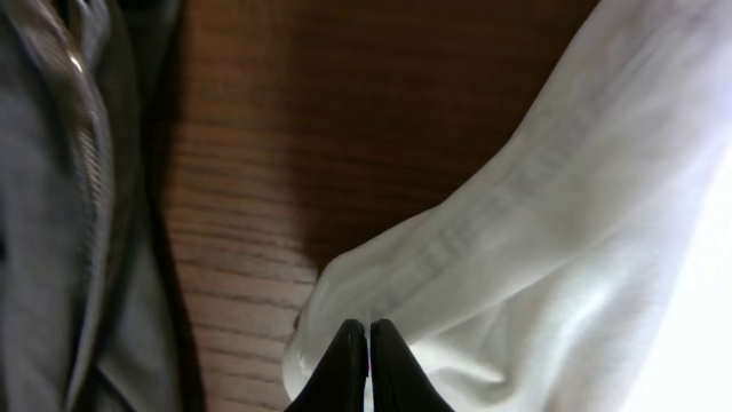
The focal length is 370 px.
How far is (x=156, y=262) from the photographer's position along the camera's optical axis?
11.5 centimetres

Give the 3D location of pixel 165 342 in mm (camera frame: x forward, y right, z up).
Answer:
(117, -65, -44)

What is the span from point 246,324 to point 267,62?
85 mm

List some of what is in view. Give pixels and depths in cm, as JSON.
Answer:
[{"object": "white fabric", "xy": [572, 229], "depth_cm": 9.8}]

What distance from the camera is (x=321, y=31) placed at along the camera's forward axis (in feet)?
0.34

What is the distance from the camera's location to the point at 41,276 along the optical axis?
87 millimetres

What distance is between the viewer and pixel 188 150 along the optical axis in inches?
4.45

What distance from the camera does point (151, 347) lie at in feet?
0.38

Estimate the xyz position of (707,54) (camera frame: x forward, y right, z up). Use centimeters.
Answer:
(8.8, 8.1, 3.6)

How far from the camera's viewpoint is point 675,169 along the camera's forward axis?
0.300 ft

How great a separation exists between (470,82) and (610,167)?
1.66 inches

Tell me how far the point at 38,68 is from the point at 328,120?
0.07 metres

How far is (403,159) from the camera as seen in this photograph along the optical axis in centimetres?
11.0

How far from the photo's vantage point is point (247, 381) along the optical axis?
132 mm

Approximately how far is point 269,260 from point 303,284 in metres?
0.01
